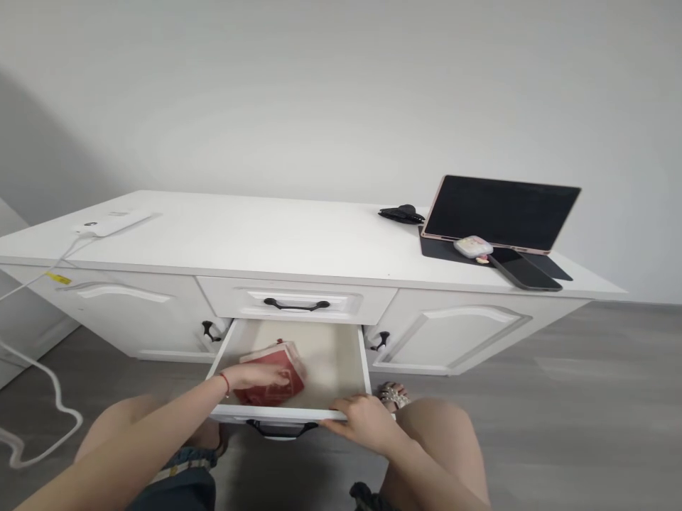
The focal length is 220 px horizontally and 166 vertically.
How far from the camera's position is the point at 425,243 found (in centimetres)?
54.6

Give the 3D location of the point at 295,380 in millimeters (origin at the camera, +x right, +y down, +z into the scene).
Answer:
(-114, 411, 535)

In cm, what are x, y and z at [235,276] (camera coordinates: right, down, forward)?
(-19.8, 5.3, 39.1)

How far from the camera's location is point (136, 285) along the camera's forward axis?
0.416m

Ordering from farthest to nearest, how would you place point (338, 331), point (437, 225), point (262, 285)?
point (338, 331)
point (437, 225)
point (262, 285)

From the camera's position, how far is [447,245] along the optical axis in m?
0.541

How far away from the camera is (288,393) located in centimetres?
51.2

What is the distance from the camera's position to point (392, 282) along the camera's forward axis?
41.5 centimetres

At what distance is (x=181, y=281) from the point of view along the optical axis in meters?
0.407

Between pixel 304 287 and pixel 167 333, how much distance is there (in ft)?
1.744

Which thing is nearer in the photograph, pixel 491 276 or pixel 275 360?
pixel 491 276

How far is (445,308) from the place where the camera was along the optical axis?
0.518 metres

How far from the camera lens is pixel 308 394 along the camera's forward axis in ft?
1.703

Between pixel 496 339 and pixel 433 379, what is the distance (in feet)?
1.322

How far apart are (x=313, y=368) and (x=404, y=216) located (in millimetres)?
596

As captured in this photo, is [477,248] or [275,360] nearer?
[477,248]

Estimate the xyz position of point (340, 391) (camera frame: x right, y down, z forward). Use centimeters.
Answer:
(-0.3, 44.2, 53.9)

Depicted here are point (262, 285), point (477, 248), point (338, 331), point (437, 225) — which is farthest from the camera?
point (338, 331)

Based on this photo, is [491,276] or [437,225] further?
[437,225]

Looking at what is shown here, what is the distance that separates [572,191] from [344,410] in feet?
2.349

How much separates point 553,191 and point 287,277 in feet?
1.929

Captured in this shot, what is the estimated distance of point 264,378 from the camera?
0.374 meters

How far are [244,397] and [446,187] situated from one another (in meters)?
0.786
